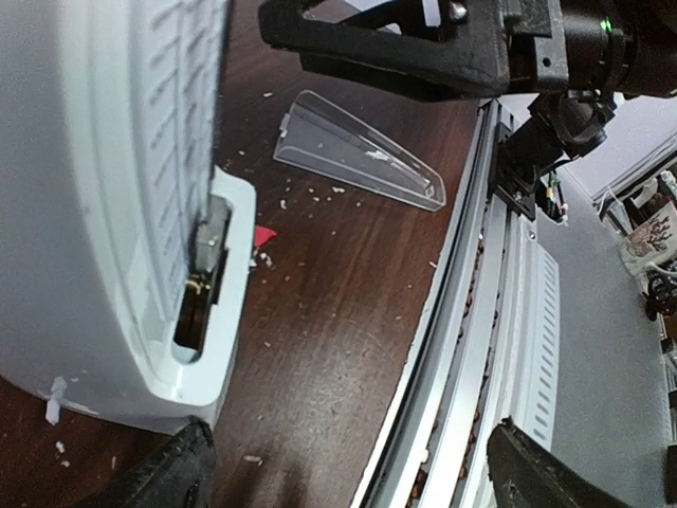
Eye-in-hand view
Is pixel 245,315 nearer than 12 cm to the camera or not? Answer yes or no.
No
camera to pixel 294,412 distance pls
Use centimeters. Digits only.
15.5
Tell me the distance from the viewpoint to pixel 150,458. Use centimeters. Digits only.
6.9
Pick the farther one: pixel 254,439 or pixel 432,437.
pixel 432,437
